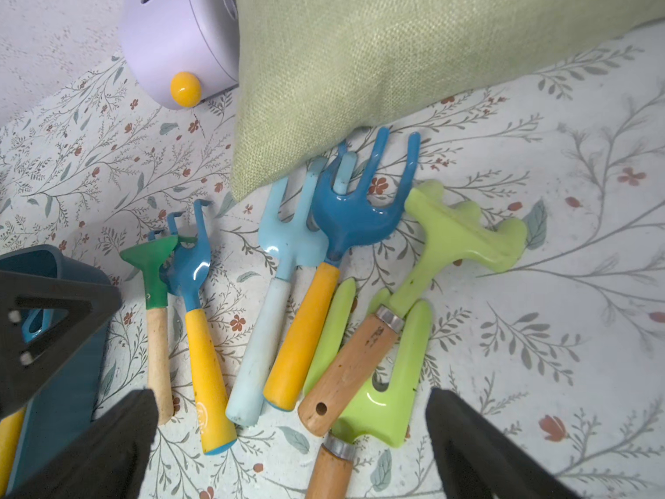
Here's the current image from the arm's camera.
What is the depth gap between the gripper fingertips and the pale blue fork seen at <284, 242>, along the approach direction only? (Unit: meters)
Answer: 0.161 meters
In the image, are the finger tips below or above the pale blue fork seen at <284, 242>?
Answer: below
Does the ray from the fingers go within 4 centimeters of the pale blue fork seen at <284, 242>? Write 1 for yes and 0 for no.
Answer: 1
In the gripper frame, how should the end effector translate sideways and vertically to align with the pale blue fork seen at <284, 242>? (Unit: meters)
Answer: 0.007 meters to the left, 0.025 meters down
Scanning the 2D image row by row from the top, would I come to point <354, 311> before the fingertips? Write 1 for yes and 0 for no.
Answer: 1
